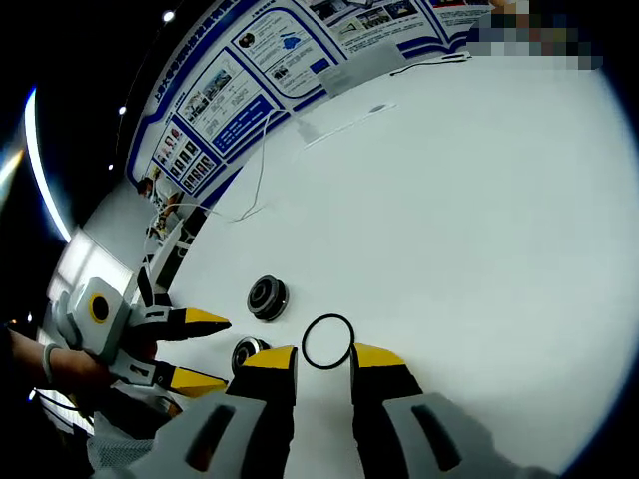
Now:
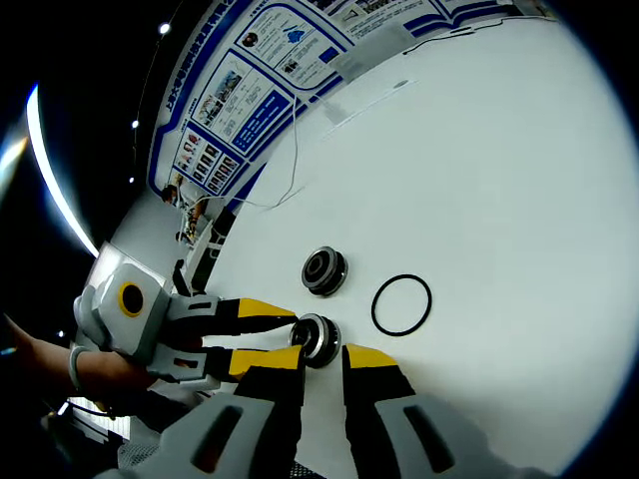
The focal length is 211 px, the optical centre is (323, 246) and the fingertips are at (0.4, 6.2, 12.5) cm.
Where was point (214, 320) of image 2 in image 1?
[166, 326]
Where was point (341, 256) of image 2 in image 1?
[283, 287]
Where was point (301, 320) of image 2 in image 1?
[241, 343]
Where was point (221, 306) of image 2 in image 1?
[171, 315]
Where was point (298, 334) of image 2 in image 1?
[238, 355]
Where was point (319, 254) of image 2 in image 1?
[262, 283]
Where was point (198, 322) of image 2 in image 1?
[153, 327]
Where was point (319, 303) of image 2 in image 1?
[260, 327]
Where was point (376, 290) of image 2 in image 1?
[308, 325]
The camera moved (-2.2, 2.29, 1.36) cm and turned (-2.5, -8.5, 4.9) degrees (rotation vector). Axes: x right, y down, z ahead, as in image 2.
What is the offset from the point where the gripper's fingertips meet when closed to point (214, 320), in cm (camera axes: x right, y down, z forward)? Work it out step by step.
Match in image 1: (166, 326)
Lens distortion: too large to triangulate
Depth by eye: about 15.2 cm
Right of the camera: about -9.1 cm
Down from the camera: about 6.2 cm
Offset = (right, down, depth) - fingertips = (-9.1, 6.2, 15.2) - (0.4, 6.2, 12.5) = (-9.5, 0.0, 2.7) cm
Between the fingers? no
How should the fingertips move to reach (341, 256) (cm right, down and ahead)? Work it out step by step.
Match in image 1: (283, 287)
Lens distortion: small
Without the rotation = (283, 287) rotated by (2.5, 8.5, -4.9) degrees = (318, 279)
Disparity in x = 318 - 341 = -23 px
Pixels from centre = 318 - 323 = -5 px
Depth = (focal length * move right - pixels from centre * move ahead) / disparity = (211 * (-2.2) - (-5) * 1.36) / (-23) = (-464.2 - (-6.8)) / (-23) = -457.4 / (-23) = 19.9 cm
Right of the camera = (x - centre x) * depth / focal length = (341 - 323) * 19.9 / 211 = 1.7 cm
Down from the camera = (y - centre y) * depth / focal length = (256 - 246) * 19.9 / 211 = 0.9 cm
Offset = (right, down, depth) - fingertips = (1.7, 0.9, 19.9) - (0.4, 6.2, 12.5) = (1.3, -5.3, 7.4) cm
Between the fingers? no
